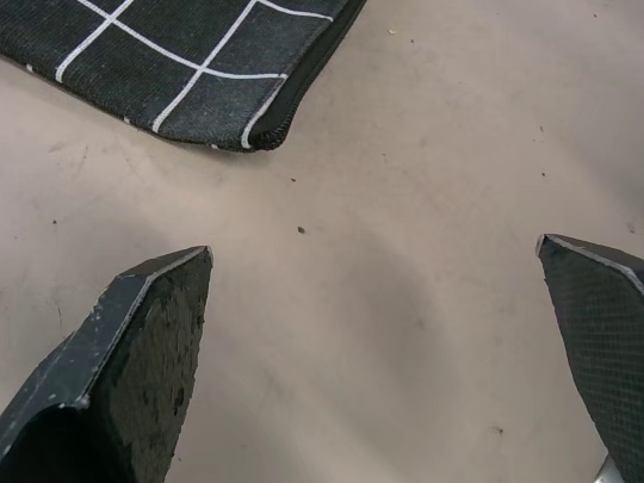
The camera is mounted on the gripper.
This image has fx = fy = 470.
Question: Is the surface at (434, 214) more than 30 centimetres from where the picture was taken? Reply YES or NO.
Answer: NO

Question: Is the surface at (236, 185) less than 10 centimetres from the camera? Reply YES or NO.
Answer: NO

Question: Depth of the surface at (313, 230) from the viewer in cm? A rough figure will do. Answer in a sentence.
Answer: Its depth is about 15 centimetres.

Question: Estimate depth: the surface at (425, 283). (Unit: cm) A rough figure will do. Tell me briefly.
Answer: Depth: 15 centimetres.

